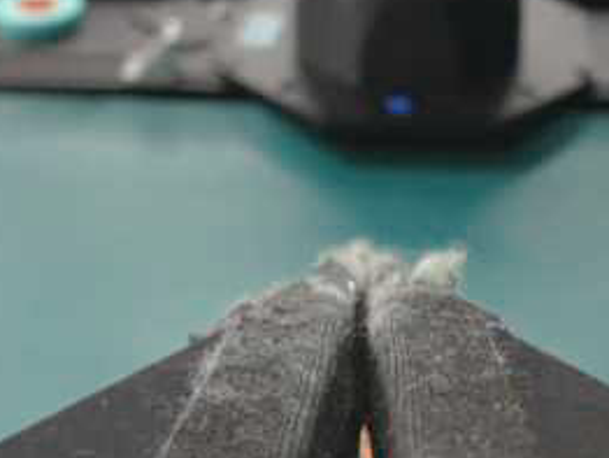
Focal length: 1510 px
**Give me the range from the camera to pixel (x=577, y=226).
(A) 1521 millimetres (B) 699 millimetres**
B

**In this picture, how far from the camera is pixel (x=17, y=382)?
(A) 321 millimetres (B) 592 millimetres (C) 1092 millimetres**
B

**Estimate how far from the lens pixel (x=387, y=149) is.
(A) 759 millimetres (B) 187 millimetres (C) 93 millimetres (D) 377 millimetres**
A

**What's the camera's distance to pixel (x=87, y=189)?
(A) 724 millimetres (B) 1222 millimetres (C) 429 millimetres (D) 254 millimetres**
A

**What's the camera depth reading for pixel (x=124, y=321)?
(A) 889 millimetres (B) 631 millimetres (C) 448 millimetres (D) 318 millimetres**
B

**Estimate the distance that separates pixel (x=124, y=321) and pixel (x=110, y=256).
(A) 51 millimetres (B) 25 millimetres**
A

